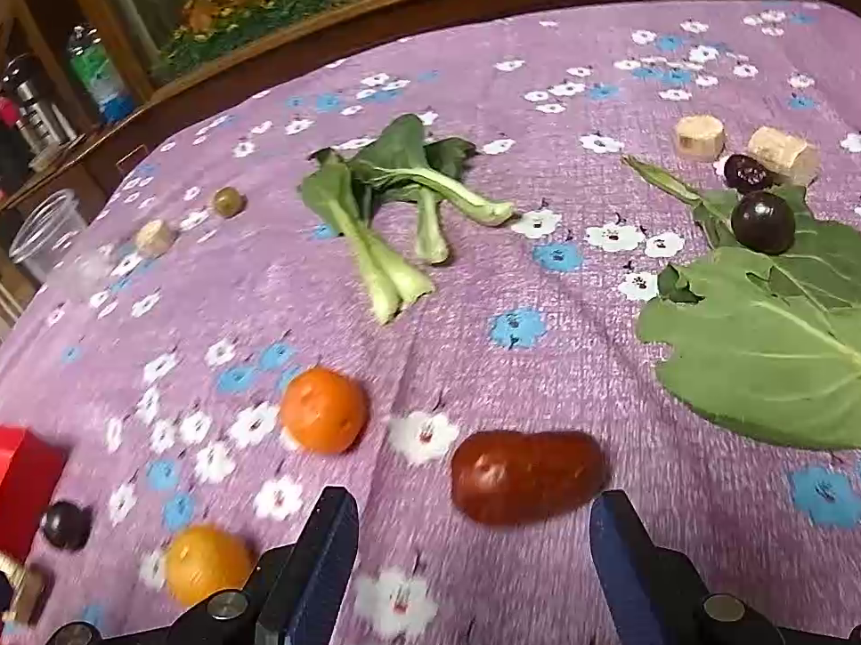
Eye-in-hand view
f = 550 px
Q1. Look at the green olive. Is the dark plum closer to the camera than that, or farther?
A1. closer

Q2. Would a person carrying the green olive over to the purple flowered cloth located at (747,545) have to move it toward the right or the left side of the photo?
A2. right

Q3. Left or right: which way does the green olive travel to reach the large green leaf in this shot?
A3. right

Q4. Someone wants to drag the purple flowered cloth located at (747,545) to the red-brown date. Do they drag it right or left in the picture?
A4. left

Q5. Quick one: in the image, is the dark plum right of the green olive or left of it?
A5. right

